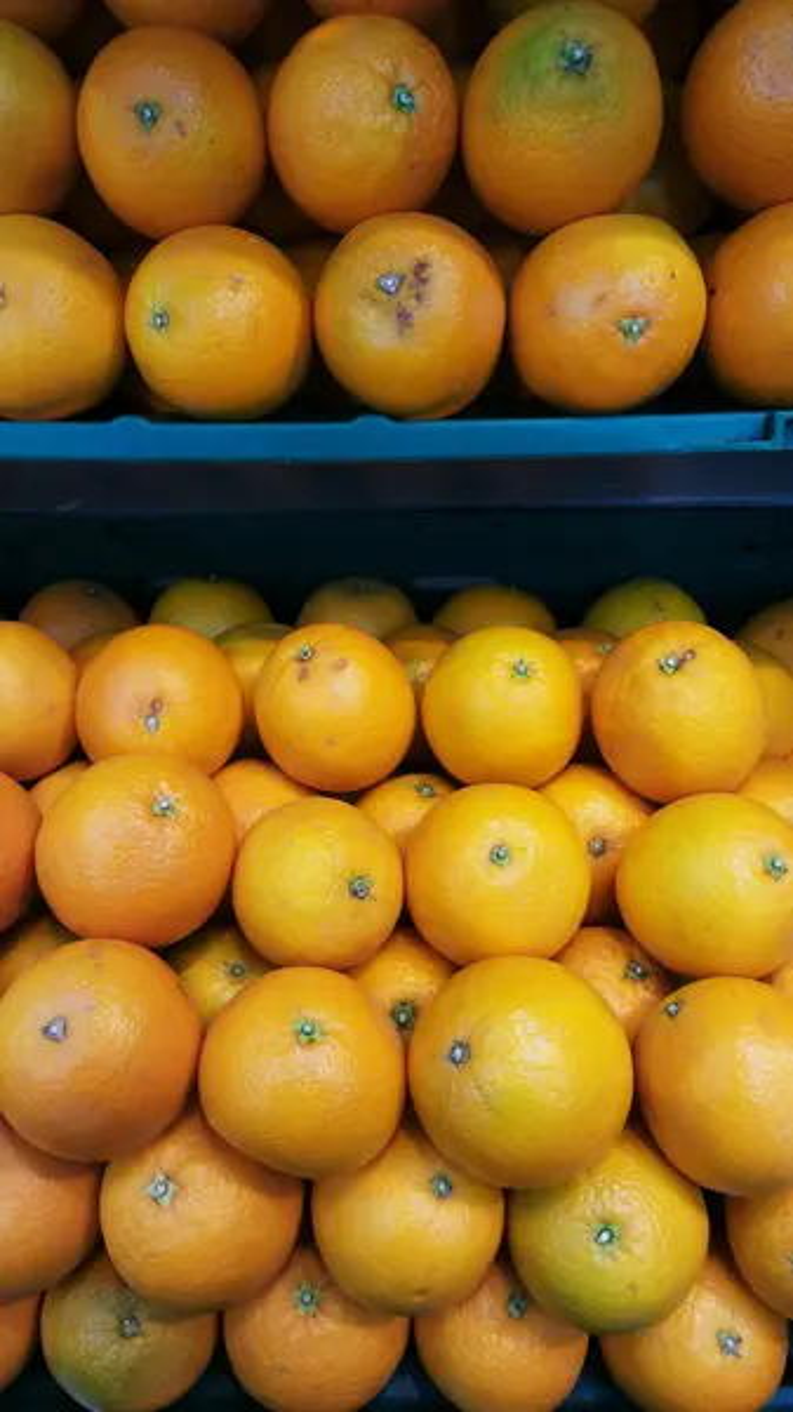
Question: Where along the depth axis is the spot at pixel (754, 323), counting from the camera (cm)?
Answer: Roughly 57.6 centimetres.

Question: The blemished orange at (521, 1074) is how far from the camera (cm)?
Answer: About 53.4 centimetres.

Question: The blemished orange at (521, 1074) is how far from the spot at pixel (775, 883) (cm)?
Answer: Approximately 12.7 centimetres.

